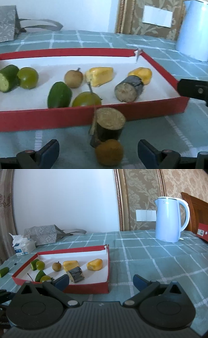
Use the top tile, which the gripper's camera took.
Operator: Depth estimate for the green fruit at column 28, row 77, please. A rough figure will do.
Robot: Roughly 232 millimeters.
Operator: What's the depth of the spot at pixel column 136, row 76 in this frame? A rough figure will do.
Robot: Estimated at 255 millimeters.
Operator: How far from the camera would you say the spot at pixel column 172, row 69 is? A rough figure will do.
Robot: I'd say 416 millimeters.
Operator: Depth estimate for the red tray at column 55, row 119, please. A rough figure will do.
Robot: It's roughly 176 millimeters from the lens.
